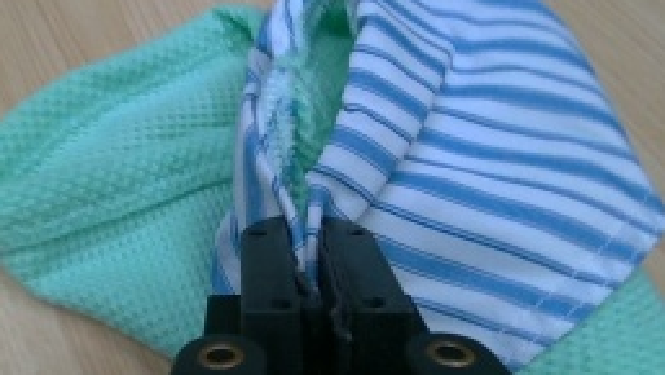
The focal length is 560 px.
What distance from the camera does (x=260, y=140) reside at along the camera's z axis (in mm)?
119

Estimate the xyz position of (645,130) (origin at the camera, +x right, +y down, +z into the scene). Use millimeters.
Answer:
(96, -17, 191)

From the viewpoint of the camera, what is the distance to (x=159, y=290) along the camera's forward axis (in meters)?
0.10

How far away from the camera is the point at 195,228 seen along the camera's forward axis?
0.12m

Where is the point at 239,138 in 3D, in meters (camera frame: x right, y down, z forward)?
(-0.021, -0.011, 0.125)

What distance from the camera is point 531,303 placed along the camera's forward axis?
110mm

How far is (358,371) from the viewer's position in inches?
2.92

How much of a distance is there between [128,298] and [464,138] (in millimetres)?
84

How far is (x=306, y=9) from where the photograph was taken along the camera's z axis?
15.7 centimetres

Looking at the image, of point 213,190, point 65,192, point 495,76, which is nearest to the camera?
point 65,192

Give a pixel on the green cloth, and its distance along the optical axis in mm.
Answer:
(109,200), 109 mm

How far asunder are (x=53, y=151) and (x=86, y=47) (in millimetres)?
51

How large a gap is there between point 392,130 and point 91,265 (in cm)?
6.9

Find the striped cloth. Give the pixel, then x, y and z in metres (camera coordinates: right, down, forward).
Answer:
(485,159), at (0.033, -0.006, 0.132)

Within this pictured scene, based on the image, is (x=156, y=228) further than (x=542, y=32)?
No

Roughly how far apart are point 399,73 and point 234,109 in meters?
0.04

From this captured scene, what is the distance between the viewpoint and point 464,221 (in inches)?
4.63

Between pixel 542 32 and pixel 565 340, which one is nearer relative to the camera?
pixel 565 340

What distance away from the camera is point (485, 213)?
0.12 m
